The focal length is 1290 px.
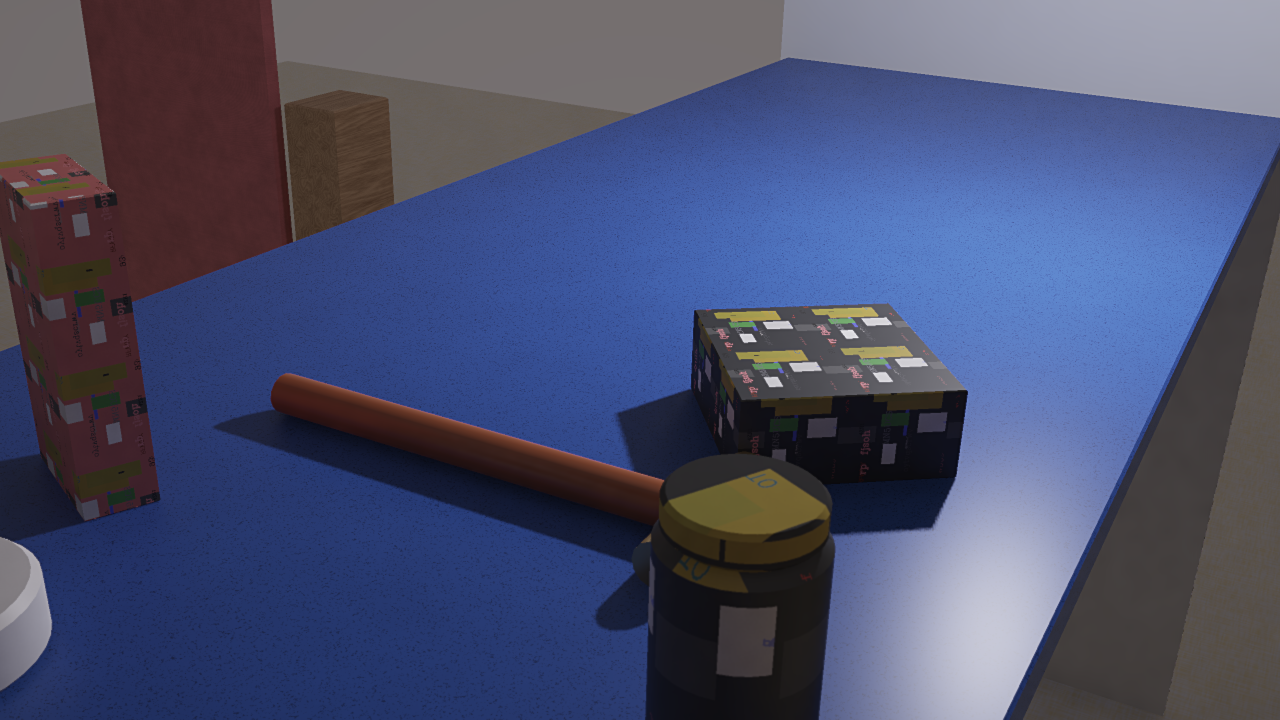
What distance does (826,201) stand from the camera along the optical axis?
1.25 meters

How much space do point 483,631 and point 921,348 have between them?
1.082ft

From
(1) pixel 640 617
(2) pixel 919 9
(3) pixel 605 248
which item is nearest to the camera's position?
(1) pixel 640 617

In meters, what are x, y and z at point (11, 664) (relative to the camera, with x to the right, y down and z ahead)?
(-0.268, 0.130, 0.549)

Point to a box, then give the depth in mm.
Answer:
(828, 391), 718 mm

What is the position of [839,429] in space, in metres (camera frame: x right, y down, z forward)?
(0.112, 0.039, 0.721)

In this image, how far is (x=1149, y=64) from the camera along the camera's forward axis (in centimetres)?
169.9

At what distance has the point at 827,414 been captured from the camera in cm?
71.6

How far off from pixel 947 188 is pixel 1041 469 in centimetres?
60.3

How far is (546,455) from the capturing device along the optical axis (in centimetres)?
70.7

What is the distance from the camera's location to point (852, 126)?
1.55 meters

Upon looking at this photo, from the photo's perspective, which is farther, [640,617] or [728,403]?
[728,403]

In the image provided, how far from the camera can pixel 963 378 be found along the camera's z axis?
0.88 meters

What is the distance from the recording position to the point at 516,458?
712 mm

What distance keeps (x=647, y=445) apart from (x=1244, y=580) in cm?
197.7

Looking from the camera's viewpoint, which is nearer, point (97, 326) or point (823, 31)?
point (97, 326)

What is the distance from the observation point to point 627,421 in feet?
2.64

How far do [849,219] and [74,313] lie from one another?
0.75 m
